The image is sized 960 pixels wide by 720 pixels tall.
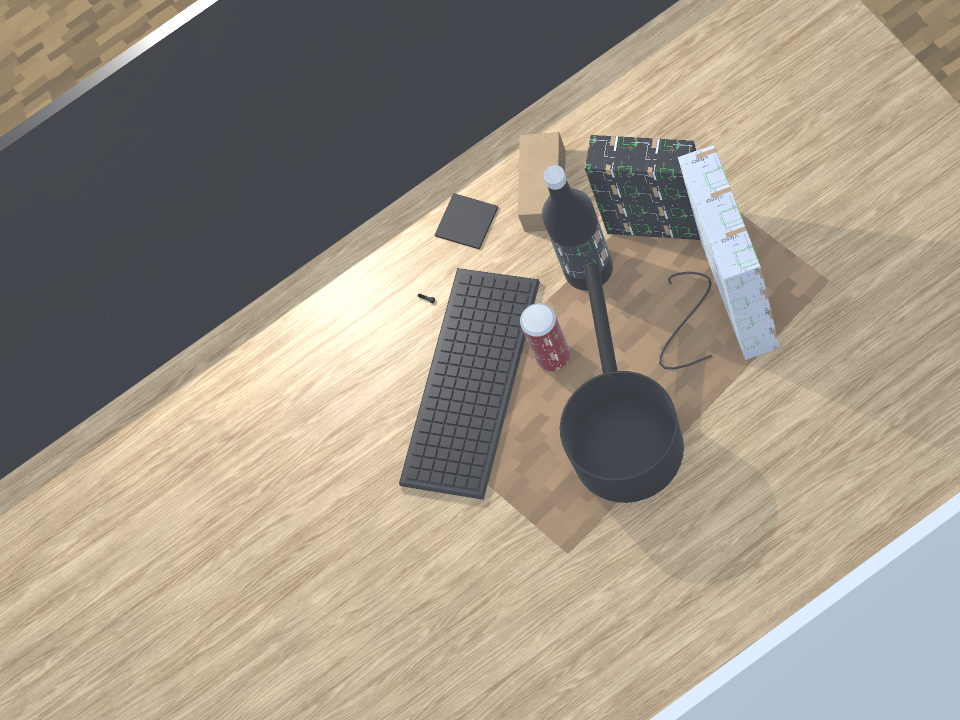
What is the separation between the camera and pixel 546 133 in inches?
157.96

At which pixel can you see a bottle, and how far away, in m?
(574,230), 3.782 m

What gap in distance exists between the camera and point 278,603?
3845 millimetres

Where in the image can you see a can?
[545,337]

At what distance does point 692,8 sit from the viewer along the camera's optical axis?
13.515 ft

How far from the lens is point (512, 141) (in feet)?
13.405

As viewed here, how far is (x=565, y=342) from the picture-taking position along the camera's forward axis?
387.1 cm

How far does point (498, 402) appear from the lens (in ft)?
12.757

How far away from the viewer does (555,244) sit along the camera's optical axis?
3837 mm

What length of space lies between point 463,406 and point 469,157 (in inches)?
16.95

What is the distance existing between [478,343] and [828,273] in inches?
20.93

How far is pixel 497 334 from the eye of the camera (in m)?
3.935

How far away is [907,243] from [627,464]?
533 millimetres

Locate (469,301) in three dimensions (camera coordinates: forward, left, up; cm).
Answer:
(396.7, 1.6, 8.9)

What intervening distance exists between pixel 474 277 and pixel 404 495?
1.174 ft

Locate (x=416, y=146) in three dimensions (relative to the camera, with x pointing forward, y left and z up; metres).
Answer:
(4.331, 0.105, 0.353)
